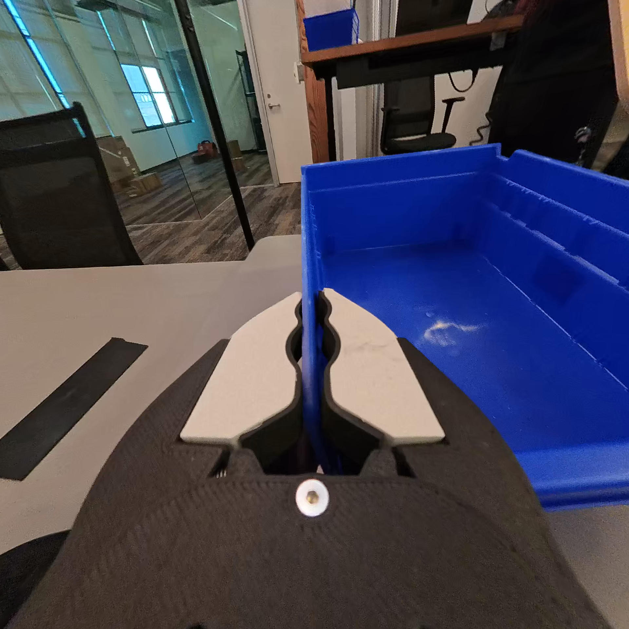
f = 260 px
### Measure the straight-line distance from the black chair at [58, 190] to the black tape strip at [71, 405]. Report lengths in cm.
77.0

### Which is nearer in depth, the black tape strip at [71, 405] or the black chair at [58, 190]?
black tape strip

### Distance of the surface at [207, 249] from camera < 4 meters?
yes

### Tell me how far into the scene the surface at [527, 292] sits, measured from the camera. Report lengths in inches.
9.5

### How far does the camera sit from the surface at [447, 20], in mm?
1164

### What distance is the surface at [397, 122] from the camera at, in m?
2.350

